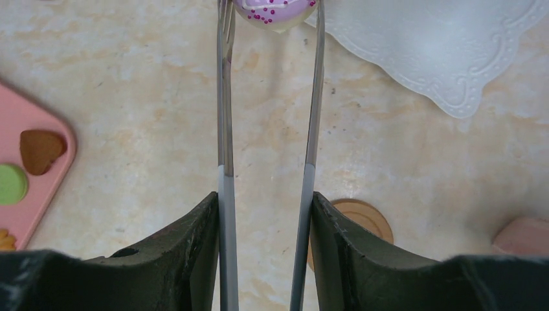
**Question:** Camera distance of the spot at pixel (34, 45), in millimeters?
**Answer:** 297

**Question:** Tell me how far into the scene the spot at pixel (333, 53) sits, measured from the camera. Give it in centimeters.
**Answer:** 28.0

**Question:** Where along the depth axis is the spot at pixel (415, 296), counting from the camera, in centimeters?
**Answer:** 4.5

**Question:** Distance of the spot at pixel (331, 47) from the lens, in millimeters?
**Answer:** 280

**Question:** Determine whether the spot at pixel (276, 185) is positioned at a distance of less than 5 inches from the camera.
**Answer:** nope

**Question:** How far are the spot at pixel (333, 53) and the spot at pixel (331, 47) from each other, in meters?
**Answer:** 0.006

